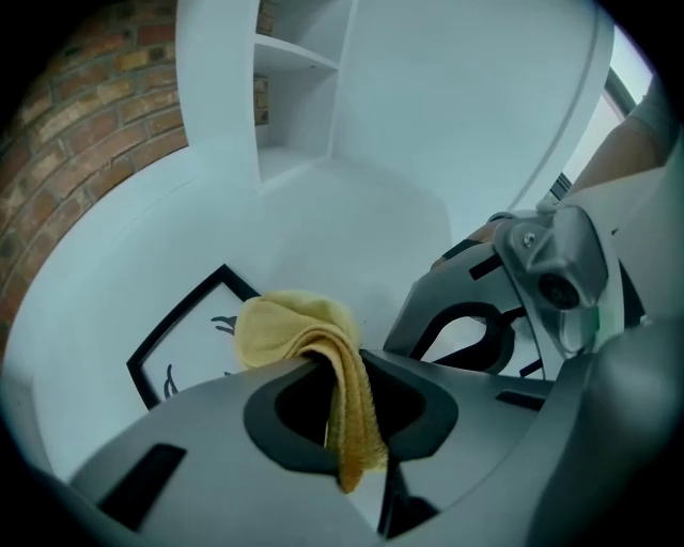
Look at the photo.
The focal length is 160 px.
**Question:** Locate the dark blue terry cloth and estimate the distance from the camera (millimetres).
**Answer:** dark blue terry cloth not visible

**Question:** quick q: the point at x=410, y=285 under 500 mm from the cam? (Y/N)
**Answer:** Y

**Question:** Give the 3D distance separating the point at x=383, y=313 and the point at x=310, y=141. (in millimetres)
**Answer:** 496

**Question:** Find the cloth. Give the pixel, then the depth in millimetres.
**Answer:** x=311, y=337, 93 mm

